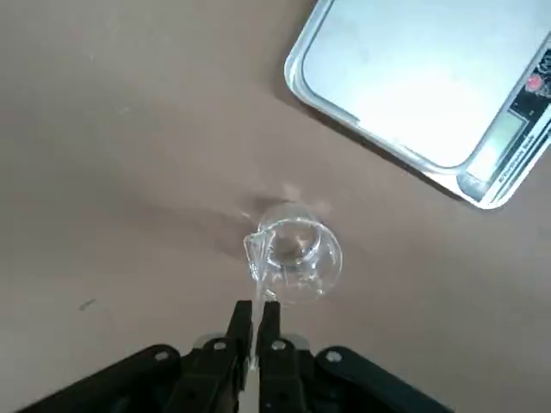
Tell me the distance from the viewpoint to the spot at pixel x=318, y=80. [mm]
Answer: 226 millimeters.
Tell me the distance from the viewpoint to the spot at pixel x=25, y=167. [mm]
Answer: 268 millimeters.
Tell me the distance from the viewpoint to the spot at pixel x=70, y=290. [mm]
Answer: 291 millimeters.
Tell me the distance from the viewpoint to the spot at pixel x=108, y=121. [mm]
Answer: 262 millimeters.
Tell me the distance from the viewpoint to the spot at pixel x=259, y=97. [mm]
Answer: 261 millimeters.
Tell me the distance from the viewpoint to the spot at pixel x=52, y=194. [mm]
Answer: 273 millimeters.
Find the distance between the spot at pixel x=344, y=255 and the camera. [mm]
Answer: 289 millimeters.
